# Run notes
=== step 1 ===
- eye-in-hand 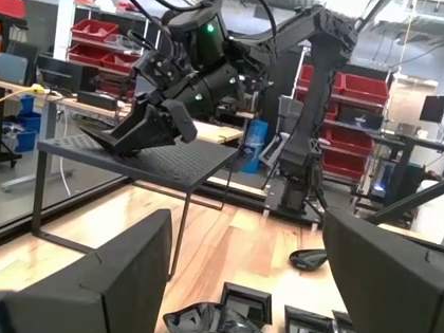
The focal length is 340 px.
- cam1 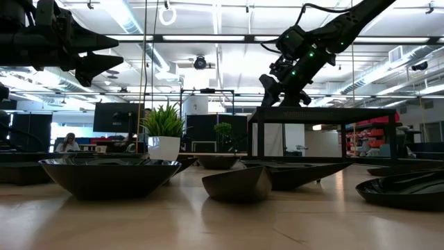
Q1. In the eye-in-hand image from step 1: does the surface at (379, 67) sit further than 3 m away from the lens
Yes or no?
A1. yes

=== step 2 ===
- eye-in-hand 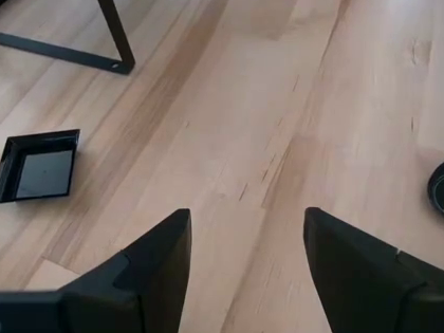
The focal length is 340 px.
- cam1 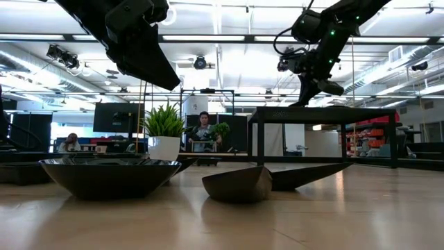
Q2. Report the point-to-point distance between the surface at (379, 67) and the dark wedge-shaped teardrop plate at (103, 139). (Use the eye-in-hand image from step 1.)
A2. 4.43 m

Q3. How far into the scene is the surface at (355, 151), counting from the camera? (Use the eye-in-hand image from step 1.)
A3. 4.09 m

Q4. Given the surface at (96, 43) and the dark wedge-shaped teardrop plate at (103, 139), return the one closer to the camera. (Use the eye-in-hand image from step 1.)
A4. the dark wedge-shaped teardrop plate at (103, 139)

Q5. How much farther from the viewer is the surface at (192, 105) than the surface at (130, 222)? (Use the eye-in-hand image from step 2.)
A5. 0.06 m

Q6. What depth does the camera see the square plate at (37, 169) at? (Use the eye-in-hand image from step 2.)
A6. 0.28 m

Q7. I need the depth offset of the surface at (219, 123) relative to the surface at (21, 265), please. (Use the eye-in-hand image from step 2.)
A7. 0.05 m

